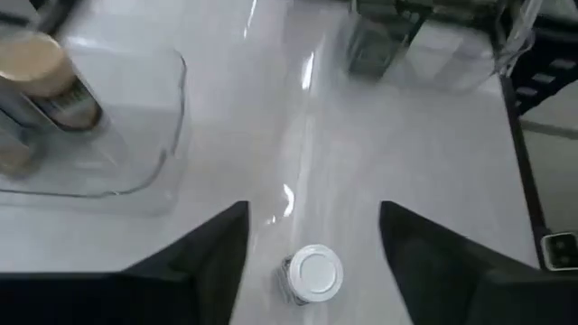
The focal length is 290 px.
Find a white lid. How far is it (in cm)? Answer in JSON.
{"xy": [316, 269], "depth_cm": 24.1}
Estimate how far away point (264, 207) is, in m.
0.367
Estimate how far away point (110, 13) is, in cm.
46.3
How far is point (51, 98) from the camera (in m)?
0.299
